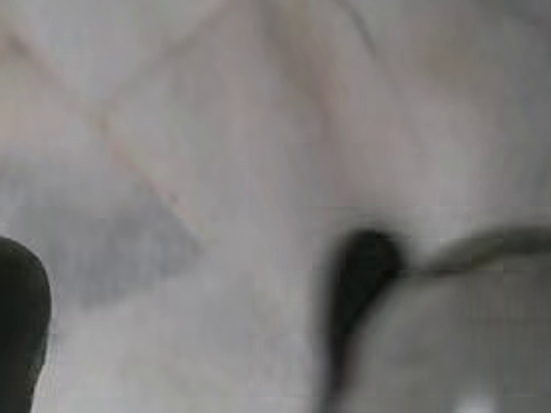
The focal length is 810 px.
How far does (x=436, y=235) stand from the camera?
1.990ft

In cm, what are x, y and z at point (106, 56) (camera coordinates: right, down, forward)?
(-12.6, -11.1, 60.4)

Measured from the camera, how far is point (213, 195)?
608 mm

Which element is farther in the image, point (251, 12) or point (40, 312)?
point (251, 12)

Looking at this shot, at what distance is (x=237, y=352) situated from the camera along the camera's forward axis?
2.012ft

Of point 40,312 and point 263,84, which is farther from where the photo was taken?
point 263,84

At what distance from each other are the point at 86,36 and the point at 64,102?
0.051 meters

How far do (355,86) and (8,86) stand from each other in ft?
0.847

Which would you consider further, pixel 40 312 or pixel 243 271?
pixel 243 271

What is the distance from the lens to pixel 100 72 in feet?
1.985

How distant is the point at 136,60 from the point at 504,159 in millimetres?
281

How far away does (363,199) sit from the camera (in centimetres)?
60.6

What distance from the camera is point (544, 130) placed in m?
0.601

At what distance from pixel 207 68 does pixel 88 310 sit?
0.671 feet

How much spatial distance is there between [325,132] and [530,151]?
0.495 ft

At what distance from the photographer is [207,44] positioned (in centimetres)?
60.2

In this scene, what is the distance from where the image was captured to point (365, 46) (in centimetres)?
60.0

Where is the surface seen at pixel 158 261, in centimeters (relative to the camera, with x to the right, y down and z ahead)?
(-8.9, 4.2, 61.2)

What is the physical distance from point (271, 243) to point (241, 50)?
0.144m

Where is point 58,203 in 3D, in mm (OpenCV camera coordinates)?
(-164, -2, 612)

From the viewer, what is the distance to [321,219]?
0.608 m
